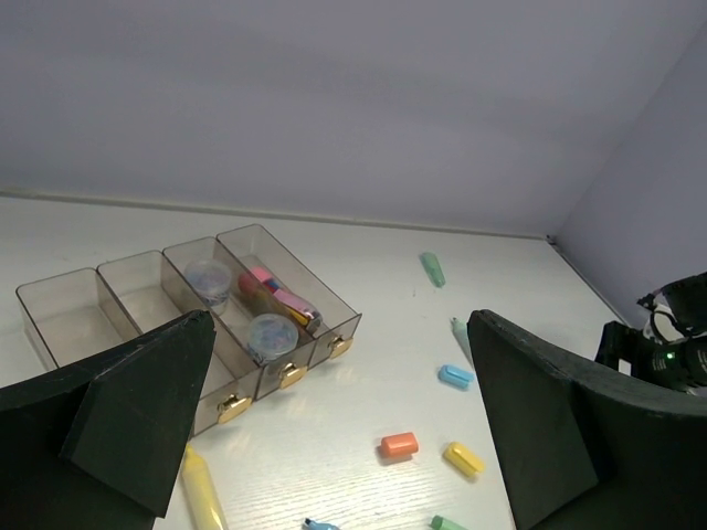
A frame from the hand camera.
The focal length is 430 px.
For this image, determine the depth of pixel column 64, row 25.
Options: 48.4 inches | 32.4 inches | 14.6 inches | 21.7 inches
21.7 inches
Could you estimate how far pixel column 265, row 104 is from the camera?
Options: 27.1 inches | 13.1 inches
27.1 inches
Is the distance from the camera to pixel column 248, row 139 smaller than the distance from the camera to pixel column 397, row 404?
Options: No | Yes
No
